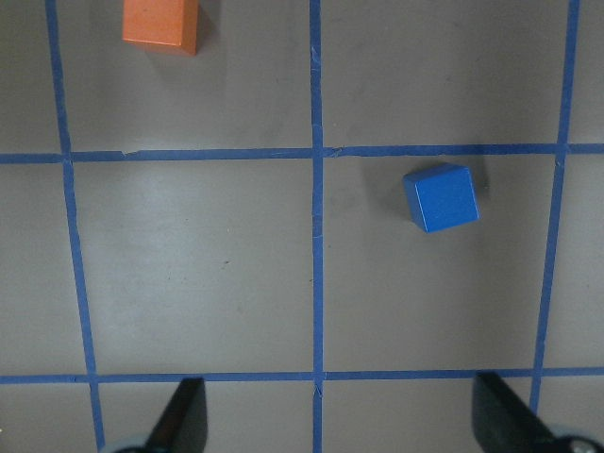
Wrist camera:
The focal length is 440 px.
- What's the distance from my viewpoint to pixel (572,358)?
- 47.2 centimetres
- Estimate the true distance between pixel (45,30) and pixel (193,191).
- 19.8 centimetres
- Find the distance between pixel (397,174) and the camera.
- 43.1 centimetres
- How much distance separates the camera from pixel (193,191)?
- 43.5 centimetres
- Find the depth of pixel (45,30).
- 40.4 centimetres
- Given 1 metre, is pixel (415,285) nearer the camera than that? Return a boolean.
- true
